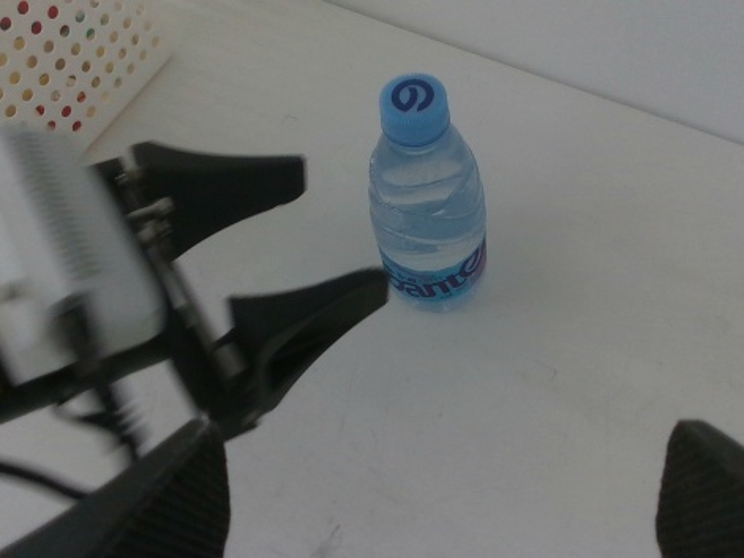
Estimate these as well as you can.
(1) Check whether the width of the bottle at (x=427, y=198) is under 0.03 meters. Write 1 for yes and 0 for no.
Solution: 0
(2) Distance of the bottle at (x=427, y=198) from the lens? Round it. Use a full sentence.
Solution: The bottle at (x=427, y=198) is at a depth of 0.34 meters.
